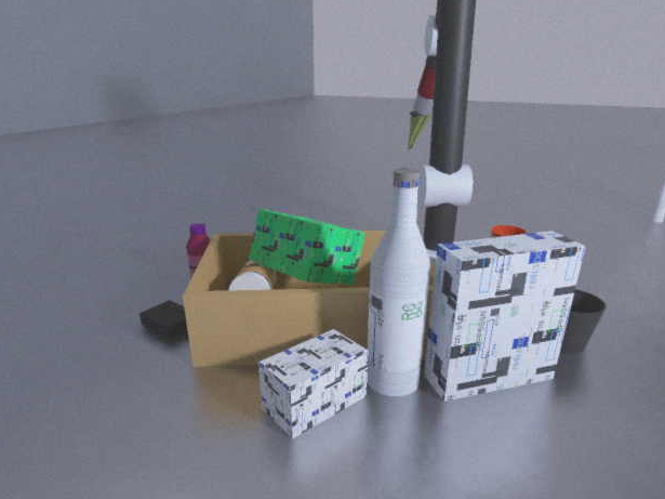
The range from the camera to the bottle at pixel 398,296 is 58.4 cm.
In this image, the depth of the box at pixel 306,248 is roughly 71.1 cm.
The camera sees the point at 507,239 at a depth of 62.2 cm.
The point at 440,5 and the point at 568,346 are 66.0 cm apart.
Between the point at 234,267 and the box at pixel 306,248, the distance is 25.6 cm.
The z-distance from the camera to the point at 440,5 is 92.7 cm.
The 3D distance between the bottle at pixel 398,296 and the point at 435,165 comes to 48.6 cm.
